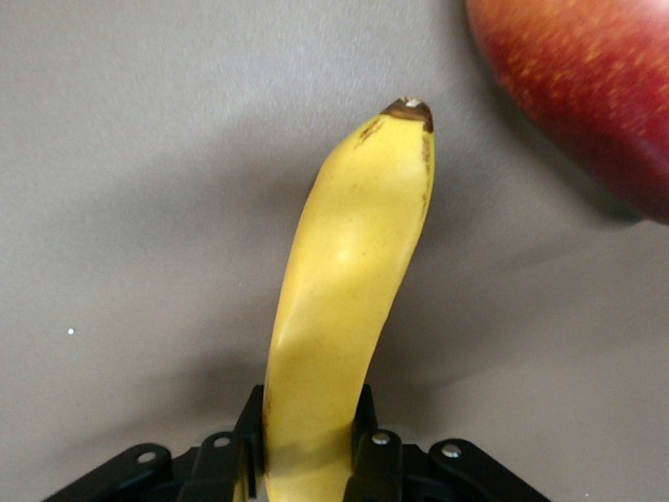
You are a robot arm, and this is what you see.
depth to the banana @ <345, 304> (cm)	11.6
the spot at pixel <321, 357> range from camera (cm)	12.0
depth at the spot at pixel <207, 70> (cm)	12.8
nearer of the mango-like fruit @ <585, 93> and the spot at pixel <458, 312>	mango-like fruit @ <585, 93>
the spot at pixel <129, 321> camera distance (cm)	15.2
